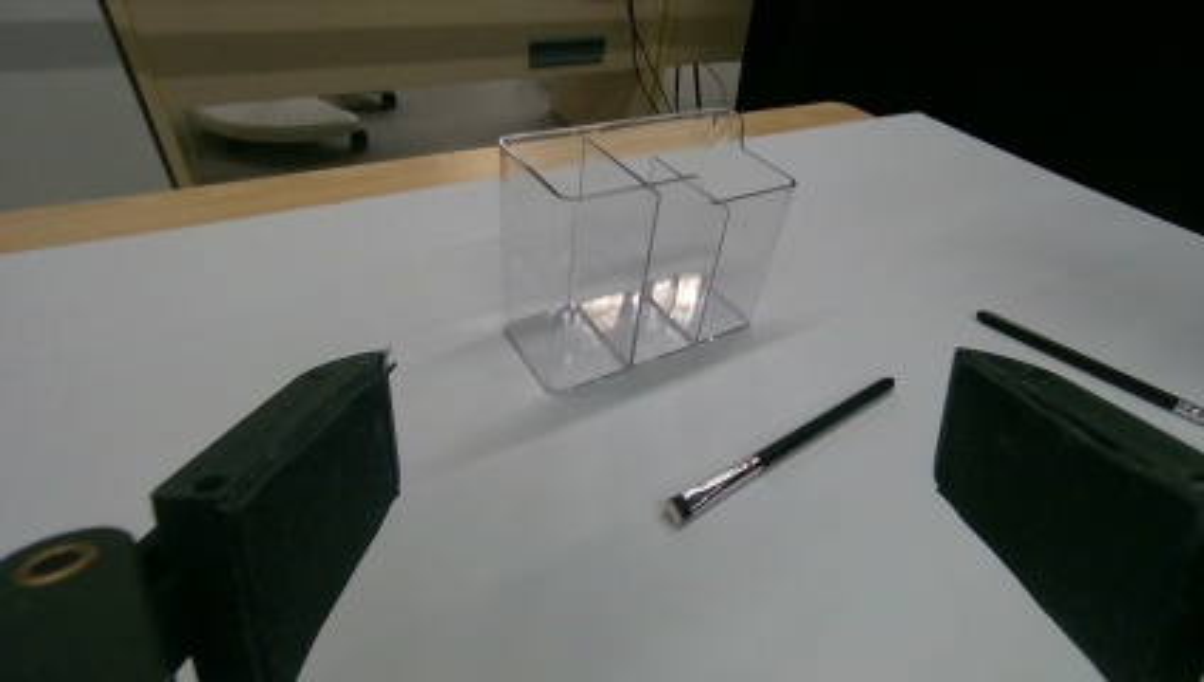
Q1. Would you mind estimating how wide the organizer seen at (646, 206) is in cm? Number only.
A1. 13.3

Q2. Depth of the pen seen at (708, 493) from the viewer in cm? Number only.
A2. 24.7

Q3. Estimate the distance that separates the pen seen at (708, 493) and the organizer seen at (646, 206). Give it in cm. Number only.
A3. 11.7

